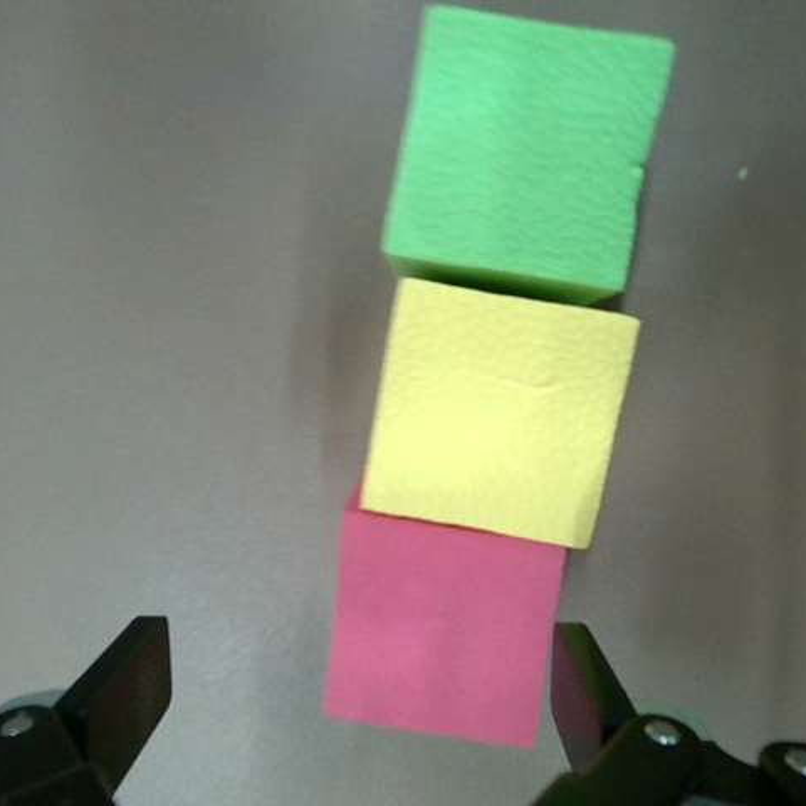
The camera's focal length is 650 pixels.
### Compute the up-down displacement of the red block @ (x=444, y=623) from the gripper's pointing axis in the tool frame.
0.006m up

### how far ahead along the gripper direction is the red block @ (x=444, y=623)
0.007m

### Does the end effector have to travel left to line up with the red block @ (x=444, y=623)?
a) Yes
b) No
b

